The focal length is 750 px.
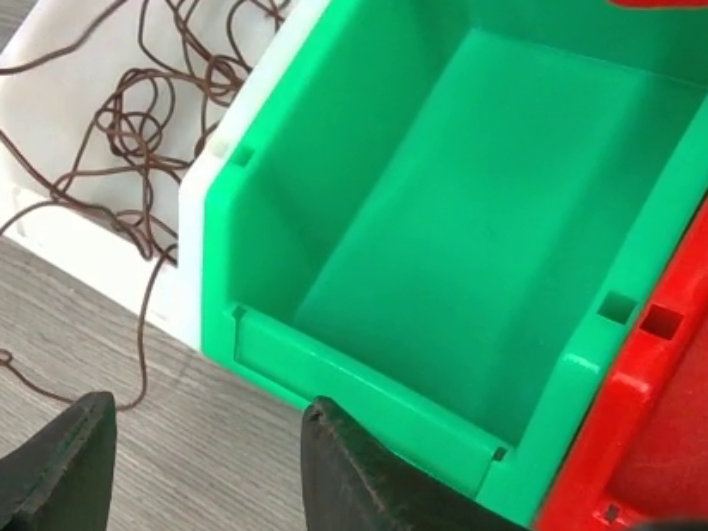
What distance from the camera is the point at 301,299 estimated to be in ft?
0.938

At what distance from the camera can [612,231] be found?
272mm

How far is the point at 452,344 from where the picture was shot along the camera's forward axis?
26.9 cm

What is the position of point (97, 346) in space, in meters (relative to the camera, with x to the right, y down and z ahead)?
(-0.110, 0.035, 0.307)

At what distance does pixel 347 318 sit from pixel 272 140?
0.269 ft

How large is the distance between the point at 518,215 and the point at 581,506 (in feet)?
0.384

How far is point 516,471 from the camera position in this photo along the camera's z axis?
20.4cm

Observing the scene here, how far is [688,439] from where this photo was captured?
0.240 metres

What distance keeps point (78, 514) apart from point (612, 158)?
234 millimetres

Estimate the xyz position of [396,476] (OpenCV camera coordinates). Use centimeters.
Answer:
(0.5, 2.8, 9.9)

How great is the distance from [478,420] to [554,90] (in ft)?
0.419

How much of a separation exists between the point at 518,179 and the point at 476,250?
30 mm

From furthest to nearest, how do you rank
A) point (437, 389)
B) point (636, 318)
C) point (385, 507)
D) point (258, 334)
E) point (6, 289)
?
point (6, 289), point (437, 389), point (258, 334), point (636, 318), point (385, 507)

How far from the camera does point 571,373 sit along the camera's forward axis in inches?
7.27

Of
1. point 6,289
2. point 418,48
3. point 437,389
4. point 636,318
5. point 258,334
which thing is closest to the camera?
point 636,318

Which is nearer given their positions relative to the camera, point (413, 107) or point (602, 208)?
point (602, 208)

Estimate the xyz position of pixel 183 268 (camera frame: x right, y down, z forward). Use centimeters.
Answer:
(-5.8, 0.1, 24.6)

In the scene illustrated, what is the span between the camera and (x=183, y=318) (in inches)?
10.12

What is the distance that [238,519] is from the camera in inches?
10.36

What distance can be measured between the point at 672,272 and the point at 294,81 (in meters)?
0.118

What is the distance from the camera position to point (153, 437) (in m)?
0.283

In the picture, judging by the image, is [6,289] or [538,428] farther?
[6,289]
